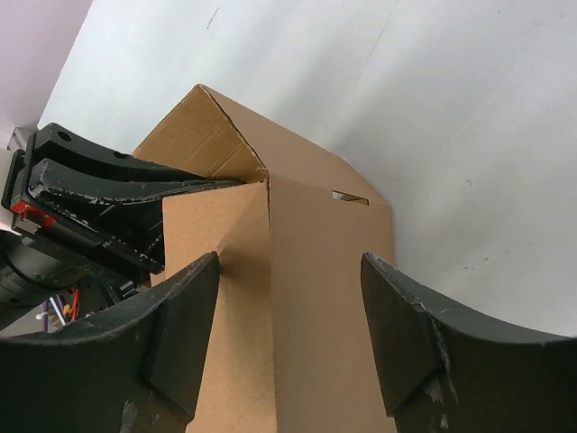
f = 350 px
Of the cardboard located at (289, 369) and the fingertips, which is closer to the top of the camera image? the fingertips
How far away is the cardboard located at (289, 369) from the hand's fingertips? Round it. 4 centimetres
